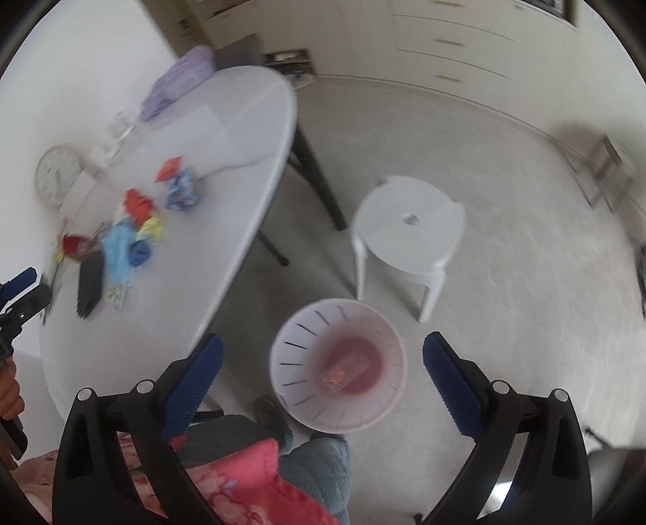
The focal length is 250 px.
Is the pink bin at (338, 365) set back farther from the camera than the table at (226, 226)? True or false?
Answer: true
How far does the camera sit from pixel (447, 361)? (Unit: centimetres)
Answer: 8.3 centimetres
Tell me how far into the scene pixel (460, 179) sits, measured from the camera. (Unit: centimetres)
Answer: 107.1 centimetres
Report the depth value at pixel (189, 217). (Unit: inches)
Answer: 13.0 inches
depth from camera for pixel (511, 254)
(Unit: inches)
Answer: 34.2 inches
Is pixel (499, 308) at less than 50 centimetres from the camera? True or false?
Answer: false
